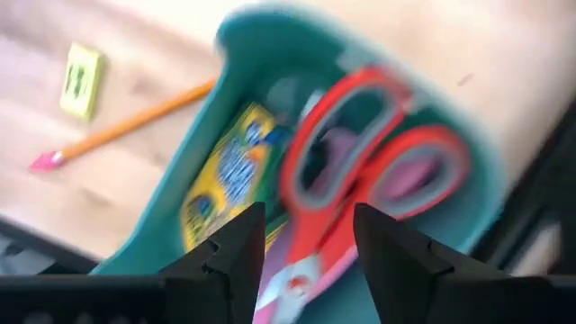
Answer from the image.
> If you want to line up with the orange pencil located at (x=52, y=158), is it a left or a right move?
That's left.
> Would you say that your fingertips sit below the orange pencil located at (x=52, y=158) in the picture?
Yes.
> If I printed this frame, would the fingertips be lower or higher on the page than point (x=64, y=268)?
In the frame, the fingertips appear higher than point (x=64, y=268).
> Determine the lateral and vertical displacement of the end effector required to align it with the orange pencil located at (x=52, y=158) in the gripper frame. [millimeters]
Move 194mm to the left and 21mm down.
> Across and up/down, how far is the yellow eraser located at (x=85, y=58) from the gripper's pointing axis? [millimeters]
Go 153mm to the left and 53mm up.
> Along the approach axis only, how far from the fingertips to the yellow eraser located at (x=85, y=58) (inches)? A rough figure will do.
Approx. 5in.
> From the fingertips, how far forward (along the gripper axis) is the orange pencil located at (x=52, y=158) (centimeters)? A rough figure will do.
About 12cm along the axis.
